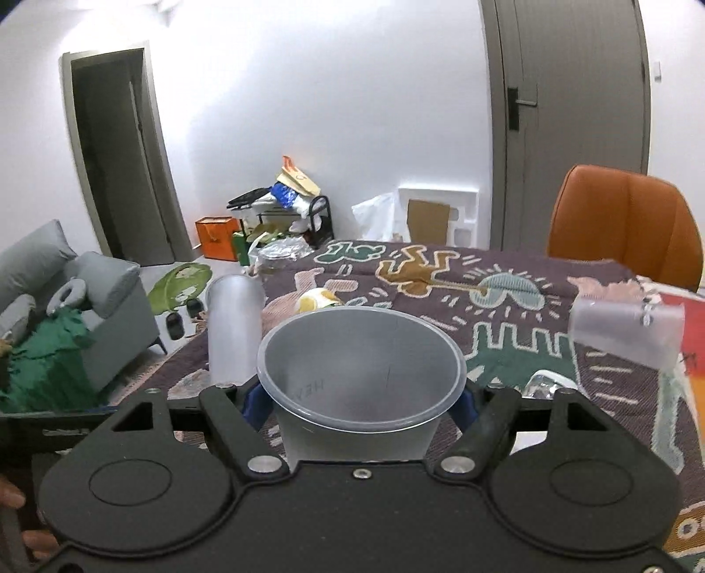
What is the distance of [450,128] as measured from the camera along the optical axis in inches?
58.15

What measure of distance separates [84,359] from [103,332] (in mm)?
162

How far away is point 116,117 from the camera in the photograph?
75.38 inches

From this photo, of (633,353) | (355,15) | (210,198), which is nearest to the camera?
(633,353)

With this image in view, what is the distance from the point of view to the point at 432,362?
13.6 cm

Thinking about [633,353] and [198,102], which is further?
[198,102]

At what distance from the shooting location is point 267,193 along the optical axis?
1.995 m

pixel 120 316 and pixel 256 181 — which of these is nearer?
pixel 120 316

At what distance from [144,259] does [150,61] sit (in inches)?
71.81

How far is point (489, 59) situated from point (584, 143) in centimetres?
61.4

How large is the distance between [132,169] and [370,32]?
2.175 metres

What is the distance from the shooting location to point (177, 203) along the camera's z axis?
2.371 m

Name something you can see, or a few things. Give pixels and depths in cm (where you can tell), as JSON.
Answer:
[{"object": "patterned cloth", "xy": [506, 347], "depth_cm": 35.2}, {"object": "frosted cup", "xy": [361, 366], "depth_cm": 15.4}, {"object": "small clear cup", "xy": [625, 332]}]

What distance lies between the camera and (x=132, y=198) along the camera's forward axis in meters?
2.295

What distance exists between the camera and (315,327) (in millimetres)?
148

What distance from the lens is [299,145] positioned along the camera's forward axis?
6.108 feet

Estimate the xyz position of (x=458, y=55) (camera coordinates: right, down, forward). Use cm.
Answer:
(47.4, -115.5, 125.1)

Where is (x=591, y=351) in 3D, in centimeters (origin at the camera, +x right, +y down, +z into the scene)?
(27.8, 7.1, 32.0)
